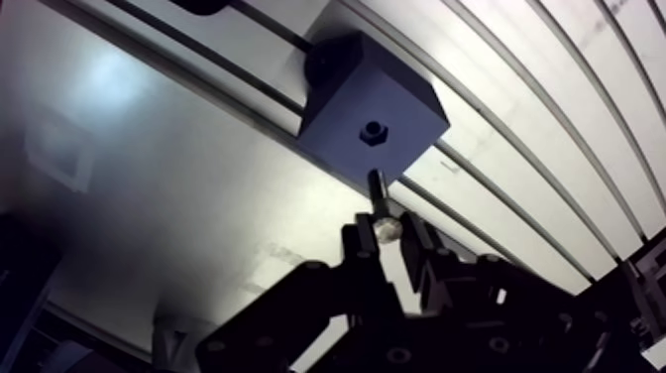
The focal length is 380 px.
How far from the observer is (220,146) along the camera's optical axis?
33.2 centimetres

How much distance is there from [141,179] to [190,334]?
257mm

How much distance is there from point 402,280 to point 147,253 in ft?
1.021

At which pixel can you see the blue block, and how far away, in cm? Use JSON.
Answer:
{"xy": [342, 93], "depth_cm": 23.1}

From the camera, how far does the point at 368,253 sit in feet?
0.447

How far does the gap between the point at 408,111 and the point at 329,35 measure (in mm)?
93

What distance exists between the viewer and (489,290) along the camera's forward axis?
118mm

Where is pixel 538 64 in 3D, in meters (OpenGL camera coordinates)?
(0.185, 0.106, -0.269)

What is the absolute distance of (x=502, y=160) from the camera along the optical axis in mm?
330

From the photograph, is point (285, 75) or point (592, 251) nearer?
point (285, 75)

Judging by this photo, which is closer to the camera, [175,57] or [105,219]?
[175,57]

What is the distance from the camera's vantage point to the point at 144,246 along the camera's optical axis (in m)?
0.425

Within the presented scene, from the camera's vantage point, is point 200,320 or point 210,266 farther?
point 200,320

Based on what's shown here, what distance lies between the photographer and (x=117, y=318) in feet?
1.795

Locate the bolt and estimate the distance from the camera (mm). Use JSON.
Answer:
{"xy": [379, 195], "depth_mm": 188}

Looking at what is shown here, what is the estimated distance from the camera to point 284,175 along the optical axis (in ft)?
1.139

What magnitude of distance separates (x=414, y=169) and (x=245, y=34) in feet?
0.628

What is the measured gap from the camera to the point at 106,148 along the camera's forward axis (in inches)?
13.39

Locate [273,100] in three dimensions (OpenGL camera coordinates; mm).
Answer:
(-39, 76, -315)
